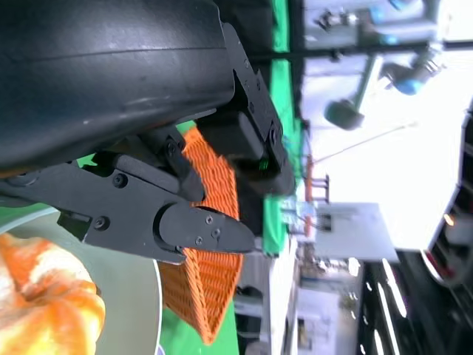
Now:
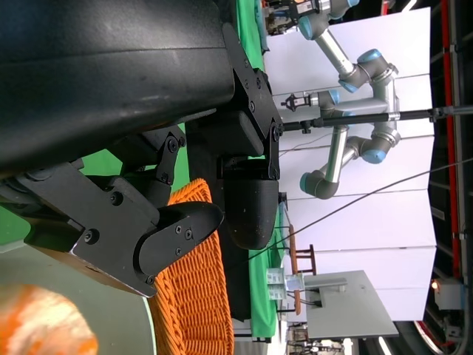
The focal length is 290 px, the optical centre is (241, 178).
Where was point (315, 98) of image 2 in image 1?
[354, 17]
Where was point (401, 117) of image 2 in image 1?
[447, 48]
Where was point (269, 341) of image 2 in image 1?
[277, 256]
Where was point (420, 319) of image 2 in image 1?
[426, 248]
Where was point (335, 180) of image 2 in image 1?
[362, 112]
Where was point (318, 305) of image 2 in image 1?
[327, 229]
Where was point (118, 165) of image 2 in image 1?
hidden
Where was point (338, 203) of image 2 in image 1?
[364, 134]
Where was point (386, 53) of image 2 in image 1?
out of view
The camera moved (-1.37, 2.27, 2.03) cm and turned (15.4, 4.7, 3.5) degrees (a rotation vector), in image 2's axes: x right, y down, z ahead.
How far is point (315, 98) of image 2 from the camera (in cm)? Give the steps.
In image 1: (354, 17)
Lens distortion: small
With the camera's turn undone = (354, 17) rotated by (-15.4, -4.7, -3.5) degrees = (311, 105)
Disparity in y = 105 − 98 = 7 px, too small to triangulate
Depth by eye ≈ 138.7 cm
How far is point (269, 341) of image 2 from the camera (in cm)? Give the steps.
In image 1: (277, 256)
Lens distortion: small
With the camera's turn undone = (277, 256) rotated by (-15.4, -4.7, -3.5) degrees = (263, 345)
Disparity in x = 263 − 269 = -6 px, too small to triangulate
Depth by eye ≈ 92.8 cm
